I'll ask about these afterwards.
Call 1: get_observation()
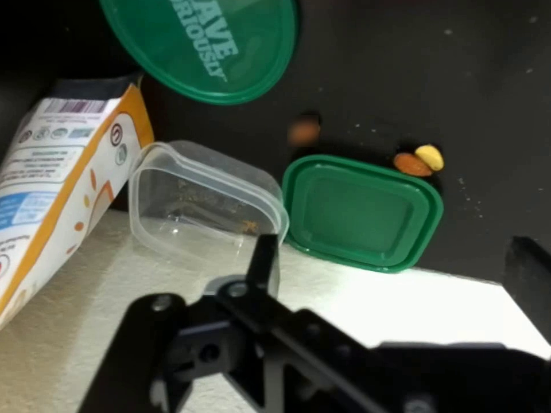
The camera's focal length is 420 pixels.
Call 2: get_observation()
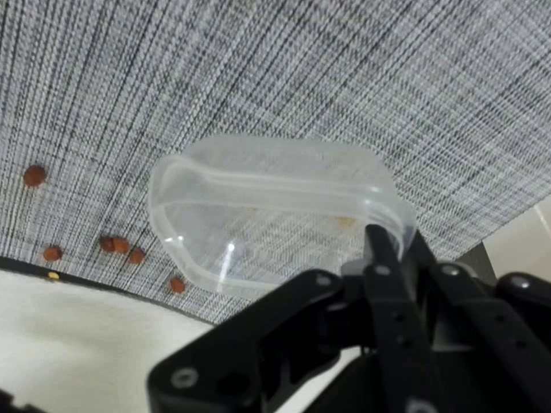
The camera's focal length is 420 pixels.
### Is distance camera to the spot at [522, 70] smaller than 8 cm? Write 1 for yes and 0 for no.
0

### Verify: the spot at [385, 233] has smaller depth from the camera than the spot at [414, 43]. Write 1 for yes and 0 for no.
1

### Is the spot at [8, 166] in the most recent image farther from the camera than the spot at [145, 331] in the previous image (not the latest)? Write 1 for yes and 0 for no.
1

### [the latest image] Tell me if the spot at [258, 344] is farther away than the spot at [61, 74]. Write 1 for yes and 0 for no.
0

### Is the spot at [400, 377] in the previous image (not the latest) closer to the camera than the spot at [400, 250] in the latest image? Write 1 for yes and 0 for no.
1

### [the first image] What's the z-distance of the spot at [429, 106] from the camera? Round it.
19 cm

